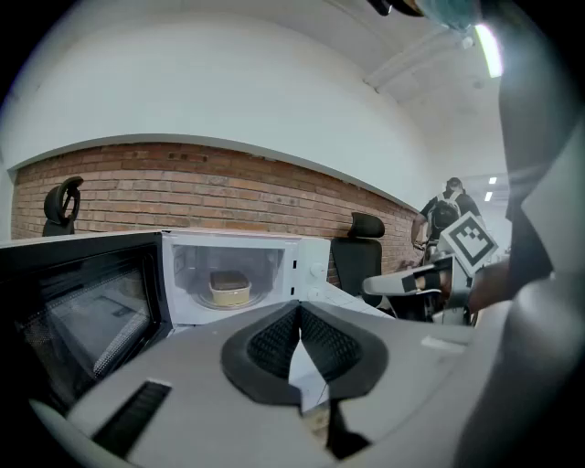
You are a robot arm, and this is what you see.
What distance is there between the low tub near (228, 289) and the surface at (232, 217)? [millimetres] Straight line: 467 mm.
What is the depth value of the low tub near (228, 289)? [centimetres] 34 cm or so.
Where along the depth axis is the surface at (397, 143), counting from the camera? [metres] Roughly 1.14 m from the viewpoint.
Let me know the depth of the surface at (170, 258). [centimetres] About 25 cm.
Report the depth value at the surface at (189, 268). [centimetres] The depth is 44 cm.
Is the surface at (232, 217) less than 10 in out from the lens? Nope
